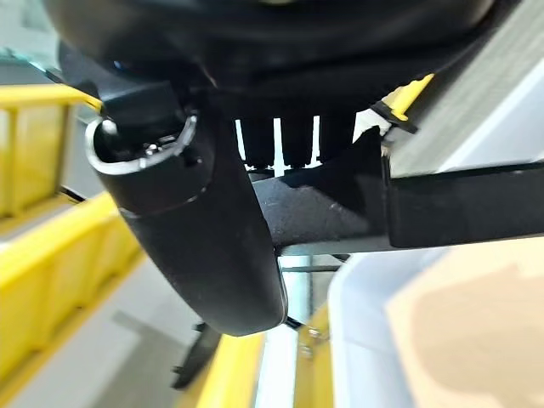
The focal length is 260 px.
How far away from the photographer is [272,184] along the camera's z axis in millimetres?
111

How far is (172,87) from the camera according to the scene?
1.98 inches

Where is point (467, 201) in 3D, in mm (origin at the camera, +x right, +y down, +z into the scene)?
(67, -2, 87)

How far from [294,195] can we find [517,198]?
74 mm

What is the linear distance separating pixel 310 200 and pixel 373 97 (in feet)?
0.150

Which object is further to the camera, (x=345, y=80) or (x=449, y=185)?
(x=449, y=185)

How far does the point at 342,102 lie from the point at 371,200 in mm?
41

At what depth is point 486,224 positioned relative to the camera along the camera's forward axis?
0.084 meters

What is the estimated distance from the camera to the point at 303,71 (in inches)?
2.12

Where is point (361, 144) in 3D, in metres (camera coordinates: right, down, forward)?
(0.037, -0.026, 0.103)

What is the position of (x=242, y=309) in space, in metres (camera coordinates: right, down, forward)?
(-0.008, 0.029, 0.074)

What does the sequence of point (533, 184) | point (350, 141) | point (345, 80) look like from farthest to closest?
1. point (350, 141)
2. point (533, 184)
3. point (345, 80)

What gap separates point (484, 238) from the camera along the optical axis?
0.084 metres

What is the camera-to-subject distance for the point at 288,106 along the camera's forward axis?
0.067m

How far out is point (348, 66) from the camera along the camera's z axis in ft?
0.177

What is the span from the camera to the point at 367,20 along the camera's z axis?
0.142ft

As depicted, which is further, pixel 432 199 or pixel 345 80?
pixel 432 199

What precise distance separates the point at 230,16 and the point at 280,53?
0.034ft

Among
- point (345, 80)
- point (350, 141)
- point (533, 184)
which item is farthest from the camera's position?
point (350, 141)

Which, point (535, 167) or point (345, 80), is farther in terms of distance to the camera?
point (535, 167)

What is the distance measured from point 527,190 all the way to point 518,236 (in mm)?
15

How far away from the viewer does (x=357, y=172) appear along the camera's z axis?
0.099 metres
